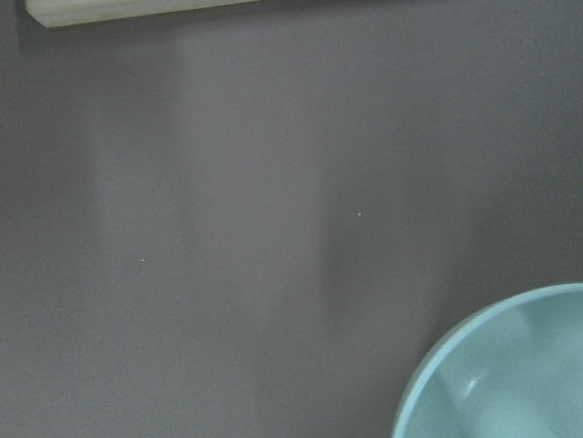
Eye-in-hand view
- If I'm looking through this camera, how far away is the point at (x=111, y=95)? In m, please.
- 0.228 m
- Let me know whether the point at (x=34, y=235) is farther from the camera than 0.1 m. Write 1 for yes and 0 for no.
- 1
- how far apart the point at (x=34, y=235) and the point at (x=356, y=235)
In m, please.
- 0.145 m
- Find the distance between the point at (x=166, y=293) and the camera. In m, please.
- 0.221 m
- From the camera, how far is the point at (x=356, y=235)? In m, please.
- 0.220 m
